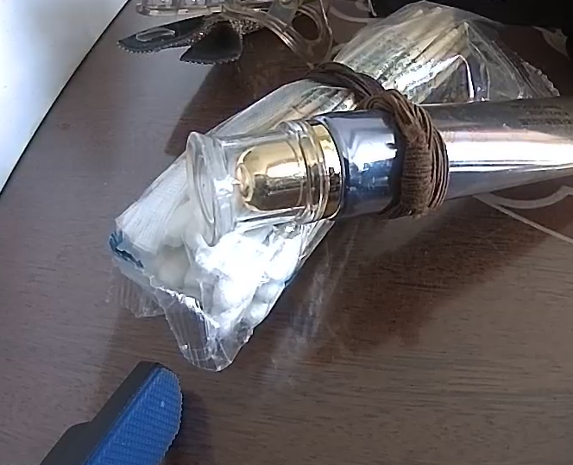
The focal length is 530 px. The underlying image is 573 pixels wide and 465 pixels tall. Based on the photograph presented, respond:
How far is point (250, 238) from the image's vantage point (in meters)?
0.111

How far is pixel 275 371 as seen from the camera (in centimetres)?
12.3

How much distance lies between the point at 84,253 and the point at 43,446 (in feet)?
0.192

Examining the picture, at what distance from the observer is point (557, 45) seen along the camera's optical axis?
17.1 cm

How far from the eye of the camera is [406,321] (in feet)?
0.405

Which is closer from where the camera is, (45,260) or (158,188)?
(158,188)

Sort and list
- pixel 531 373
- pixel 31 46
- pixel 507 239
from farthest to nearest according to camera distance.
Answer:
pixel 31 46, pixel 507 239, pixel 531 373

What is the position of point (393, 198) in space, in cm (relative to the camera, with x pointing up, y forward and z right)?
(0.6, 10.0, 2.0)

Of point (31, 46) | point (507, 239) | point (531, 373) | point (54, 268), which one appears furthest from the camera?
point (31, 46)

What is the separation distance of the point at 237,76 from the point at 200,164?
4.04 inches

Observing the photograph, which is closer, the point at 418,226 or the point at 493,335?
the point at 493,335

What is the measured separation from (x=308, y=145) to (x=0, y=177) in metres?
0.136

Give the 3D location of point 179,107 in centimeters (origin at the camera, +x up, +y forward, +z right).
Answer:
(4.3, 18.3, -3.9)

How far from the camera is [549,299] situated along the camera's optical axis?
0.119 meters

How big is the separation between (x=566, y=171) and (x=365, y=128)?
0.057 metres

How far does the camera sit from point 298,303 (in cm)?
13.2

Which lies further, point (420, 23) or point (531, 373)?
point (420, 23)

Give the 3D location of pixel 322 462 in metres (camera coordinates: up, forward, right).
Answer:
(-0.050, 0.109, 0.006)

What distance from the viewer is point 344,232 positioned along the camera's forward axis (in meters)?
0.141

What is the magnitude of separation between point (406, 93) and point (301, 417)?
85mm

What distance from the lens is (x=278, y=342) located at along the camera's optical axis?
127 mm

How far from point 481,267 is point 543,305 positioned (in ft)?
0.061

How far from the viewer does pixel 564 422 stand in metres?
0.101
